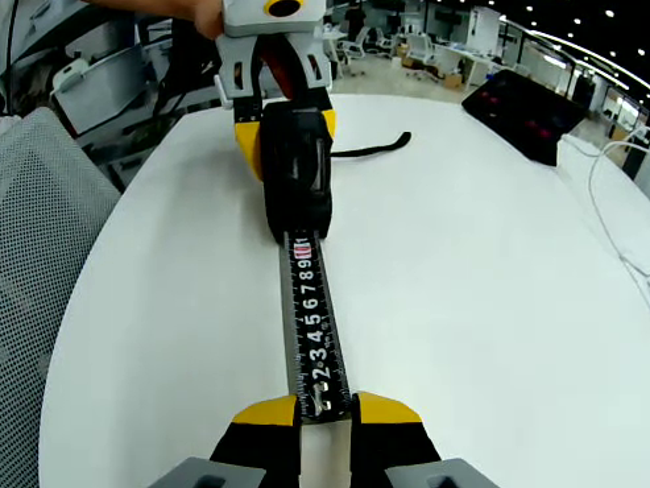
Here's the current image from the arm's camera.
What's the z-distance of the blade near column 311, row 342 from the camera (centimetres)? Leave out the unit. 12.9
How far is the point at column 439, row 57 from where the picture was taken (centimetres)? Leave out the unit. 315.7
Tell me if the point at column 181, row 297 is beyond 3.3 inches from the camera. Yes.
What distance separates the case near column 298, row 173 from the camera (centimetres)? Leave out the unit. 17.5
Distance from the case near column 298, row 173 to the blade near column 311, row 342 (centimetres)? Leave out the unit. 10.4
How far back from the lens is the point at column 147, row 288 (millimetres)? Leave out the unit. 168
